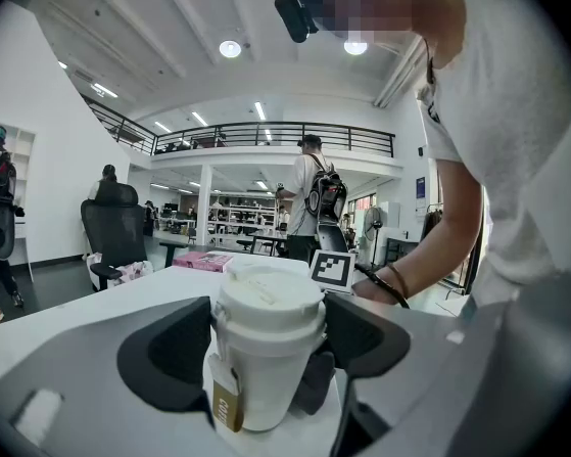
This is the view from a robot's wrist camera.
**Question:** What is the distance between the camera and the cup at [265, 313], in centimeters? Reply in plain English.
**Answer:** In camera coordinates, the cup at [265, 313] has a depth of 6 cm.

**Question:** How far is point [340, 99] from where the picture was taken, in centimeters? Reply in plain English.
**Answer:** The z-distance from the camera to point [340, 99] is 361 cm.

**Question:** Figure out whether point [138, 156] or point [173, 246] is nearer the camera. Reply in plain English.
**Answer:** Point [173, 246] and point [138, 156] differ in depth, and the closer of them is point [173, 246].

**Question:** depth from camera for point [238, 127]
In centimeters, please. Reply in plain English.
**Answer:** Relative to the camera, point [238, 127] sits at a depth of 400 cm.

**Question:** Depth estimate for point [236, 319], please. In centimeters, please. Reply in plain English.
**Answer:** The depth of point [236, 319] is 7 cm.

